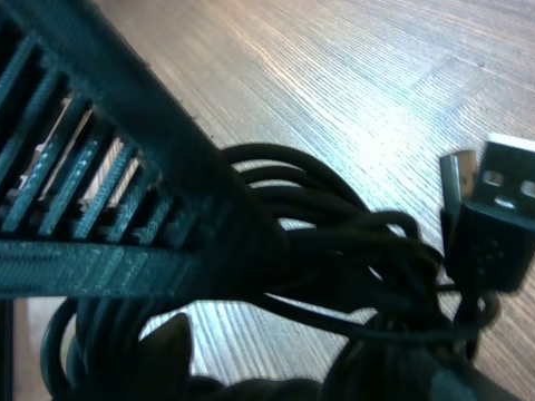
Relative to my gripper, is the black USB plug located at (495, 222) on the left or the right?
right
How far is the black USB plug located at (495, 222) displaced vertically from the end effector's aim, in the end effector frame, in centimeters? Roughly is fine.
up: 3 cm
